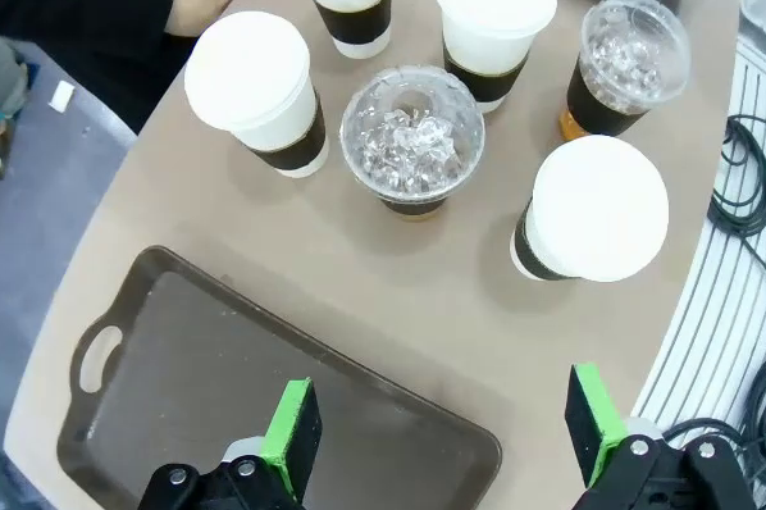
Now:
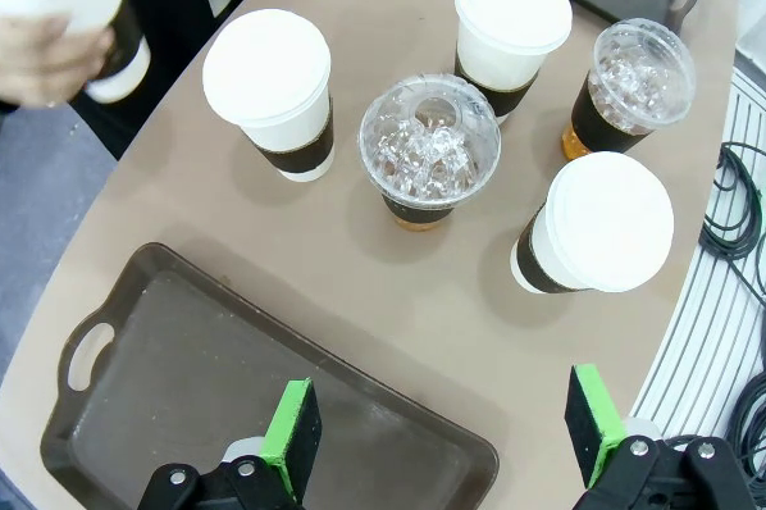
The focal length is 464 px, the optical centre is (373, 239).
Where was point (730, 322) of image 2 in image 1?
[745, 300]
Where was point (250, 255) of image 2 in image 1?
[249, 253]
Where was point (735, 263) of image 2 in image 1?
[748, 240]
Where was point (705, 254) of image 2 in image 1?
[716, 231]
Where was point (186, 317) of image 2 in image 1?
[190, 316]
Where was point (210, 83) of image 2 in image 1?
[191, 90]
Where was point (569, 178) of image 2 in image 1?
[553, 167]
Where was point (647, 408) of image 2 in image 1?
[660, 390]
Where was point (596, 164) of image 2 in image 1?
[583, 149]
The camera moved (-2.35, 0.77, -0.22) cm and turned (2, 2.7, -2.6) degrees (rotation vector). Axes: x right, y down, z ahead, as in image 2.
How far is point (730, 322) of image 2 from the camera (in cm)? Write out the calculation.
Same point in image 1: (745, 300)
Lens distortion: too large to triangulate
Depth: about 53.3 cm
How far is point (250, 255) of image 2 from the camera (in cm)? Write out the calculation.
Same point in image 1: (249, 253)
Lens distortion: small
Without the rotation = (249, 253) rotated by (-2, -2.7, 2.6) degrees = (224, 263)
Shift in x = 224 - 250 = -26 px
Pixels from centre = 224 - 373 = -149 px
Depth = (focal length * move right - pixels from centre * move ahead) / shift = (464 * (-2.35) - (-149) * (-0.22)) / (-26) = (-1090.4 - 32.78) / (-26) = -1123.18 / (-26) = 43.2 cm
